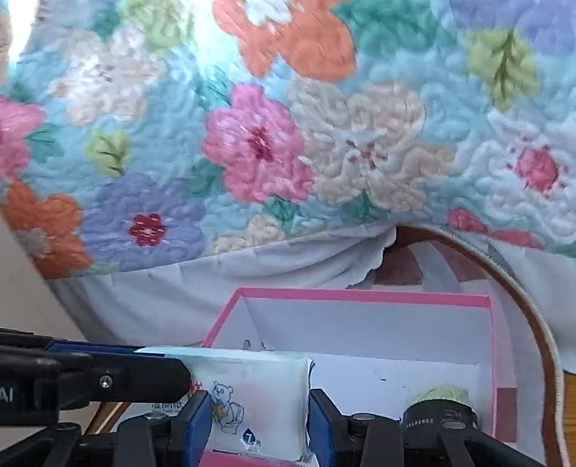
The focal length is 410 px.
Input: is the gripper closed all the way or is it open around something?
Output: it's partly open, with its jaws around a white item with a cartoon print.
Input: Which is nearer to us in this shot, point [479, 123] or point [397, 160]?
Output: Point [479, 123].
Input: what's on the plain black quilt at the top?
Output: the quilt isn't plain black, it's light blue with colourful flowers
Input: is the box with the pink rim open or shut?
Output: it's open, you can see inside it.
Input: Measure how far the black-and-green jar @ [439, 404] and the pink box @ [371, 297] are from each other.
Output: ~13.4 cm.
Input: From the camera's point of view, is the pink box @ [371, 297] or the black-and-green jar @ [439, 404] farther away?
Output: The pink box.
